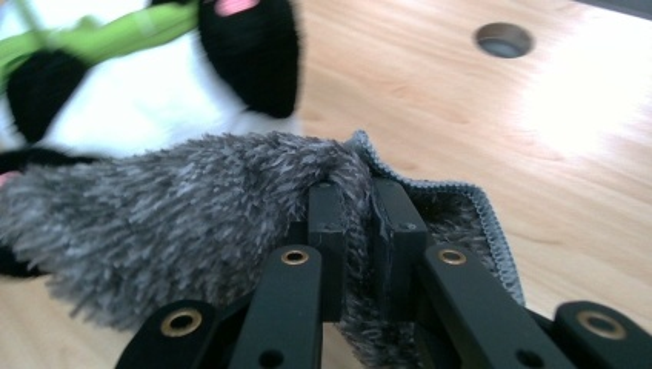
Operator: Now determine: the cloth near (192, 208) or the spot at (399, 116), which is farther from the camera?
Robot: That's the spot at (399, 116).
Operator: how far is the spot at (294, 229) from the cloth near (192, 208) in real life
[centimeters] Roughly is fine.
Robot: ~3 centimeters
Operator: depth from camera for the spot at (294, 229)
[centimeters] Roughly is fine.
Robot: It's roughly 9 centimeters from the lens.
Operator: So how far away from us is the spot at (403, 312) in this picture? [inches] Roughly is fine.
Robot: About 3 inches from the camera.
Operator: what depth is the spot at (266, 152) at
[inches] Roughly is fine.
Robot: 4 inches, roughly.
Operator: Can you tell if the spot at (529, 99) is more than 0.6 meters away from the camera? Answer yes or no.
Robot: no
